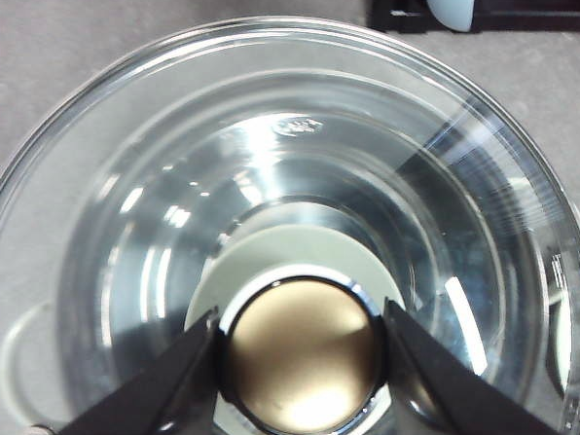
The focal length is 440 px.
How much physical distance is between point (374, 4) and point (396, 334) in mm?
317

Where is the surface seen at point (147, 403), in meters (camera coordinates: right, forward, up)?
(-0.023, 0.074, -0.030)

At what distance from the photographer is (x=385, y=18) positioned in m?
0.35

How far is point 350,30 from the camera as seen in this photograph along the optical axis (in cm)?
17.0

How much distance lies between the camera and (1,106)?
1.221 ft

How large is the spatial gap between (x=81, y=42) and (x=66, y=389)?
29.7cm

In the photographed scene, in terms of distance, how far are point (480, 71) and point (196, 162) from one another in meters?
0.28

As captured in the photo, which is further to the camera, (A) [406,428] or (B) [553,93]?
(B) [553,93]

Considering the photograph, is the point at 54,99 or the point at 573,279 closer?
the point at 573,279

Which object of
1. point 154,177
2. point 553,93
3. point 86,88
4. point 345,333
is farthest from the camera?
point 553,93

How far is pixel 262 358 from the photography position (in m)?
0.10

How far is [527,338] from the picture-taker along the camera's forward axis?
0.19 m

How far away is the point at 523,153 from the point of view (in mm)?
173

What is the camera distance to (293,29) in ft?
0.56

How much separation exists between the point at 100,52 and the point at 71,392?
28.8 centimetres

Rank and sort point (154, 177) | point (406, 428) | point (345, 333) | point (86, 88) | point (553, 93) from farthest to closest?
point (553, 93)
point (154, 177)
point (86, 88)
point (345, 333)
point (406, 428)

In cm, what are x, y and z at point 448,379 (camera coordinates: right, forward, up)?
(2.8, 7.7, -2.8)

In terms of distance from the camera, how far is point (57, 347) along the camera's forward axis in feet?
0.63

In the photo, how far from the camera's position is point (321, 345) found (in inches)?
3.79

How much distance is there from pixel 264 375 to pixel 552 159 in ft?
1.18

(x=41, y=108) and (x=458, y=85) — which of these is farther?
(x=41, y=108)

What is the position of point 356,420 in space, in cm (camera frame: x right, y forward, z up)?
(1.1, 7.4, -3.4)

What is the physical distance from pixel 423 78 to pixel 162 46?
10.3cm
